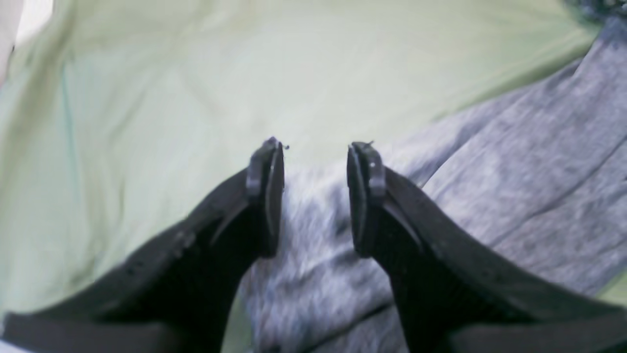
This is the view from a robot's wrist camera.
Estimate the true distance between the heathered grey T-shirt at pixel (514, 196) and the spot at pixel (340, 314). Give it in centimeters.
About 14.3 centimeters.
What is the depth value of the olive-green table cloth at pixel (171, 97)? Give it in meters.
About 0.262 meters.
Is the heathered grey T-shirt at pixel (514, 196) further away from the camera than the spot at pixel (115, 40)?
No.
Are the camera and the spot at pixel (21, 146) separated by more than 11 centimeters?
Yes.
